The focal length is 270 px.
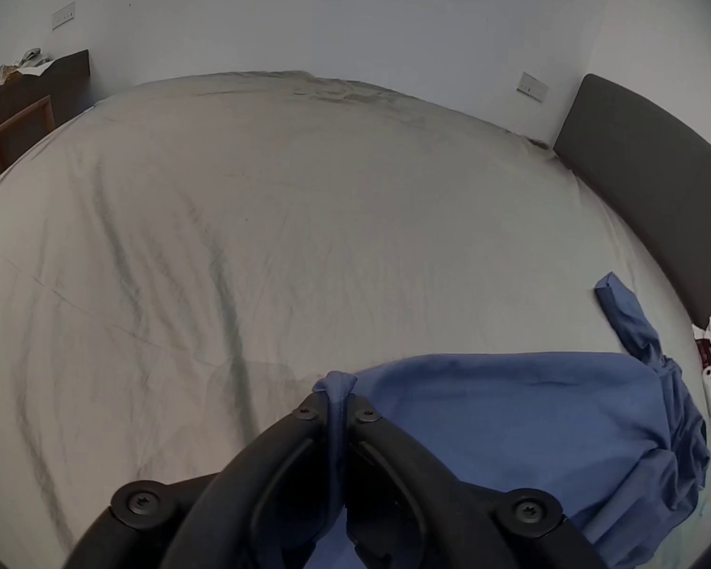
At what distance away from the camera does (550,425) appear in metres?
0.159

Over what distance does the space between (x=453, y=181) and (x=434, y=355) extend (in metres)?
0.315

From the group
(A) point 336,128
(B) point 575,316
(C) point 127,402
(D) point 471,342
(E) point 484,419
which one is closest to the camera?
(C) point 127,402

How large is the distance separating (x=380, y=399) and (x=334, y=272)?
10.3cm

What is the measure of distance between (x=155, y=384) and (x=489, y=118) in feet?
4.489

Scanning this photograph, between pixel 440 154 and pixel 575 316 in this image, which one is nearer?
pixel 575 316

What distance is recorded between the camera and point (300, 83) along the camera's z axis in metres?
0.690

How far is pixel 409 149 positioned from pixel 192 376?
468mm

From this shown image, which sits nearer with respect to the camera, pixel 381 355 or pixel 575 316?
pixel 381 355

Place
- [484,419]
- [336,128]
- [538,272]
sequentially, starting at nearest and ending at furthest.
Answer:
[484,419]
[538,272]
[336,128]

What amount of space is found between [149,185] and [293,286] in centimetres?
22.9

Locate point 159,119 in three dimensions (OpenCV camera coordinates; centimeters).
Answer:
(-39.4, -33.3, 38.1)

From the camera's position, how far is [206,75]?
2.300 ft

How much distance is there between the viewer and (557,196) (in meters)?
0.526

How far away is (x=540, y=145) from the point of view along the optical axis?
1.026 m

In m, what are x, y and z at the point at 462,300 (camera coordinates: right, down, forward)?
(0.093, 0.014, 0.224)

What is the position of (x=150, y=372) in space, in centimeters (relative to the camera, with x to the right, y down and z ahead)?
(-12.4, 5.5, 12.8)

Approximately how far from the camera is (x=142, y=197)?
22.3 cm

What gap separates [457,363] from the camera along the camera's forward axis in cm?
17.1

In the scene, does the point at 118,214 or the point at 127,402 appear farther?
the point at 118,214

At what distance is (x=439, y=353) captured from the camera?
0.604 ft

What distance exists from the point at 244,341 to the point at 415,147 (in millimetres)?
456

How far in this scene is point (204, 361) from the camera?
0.469 ft
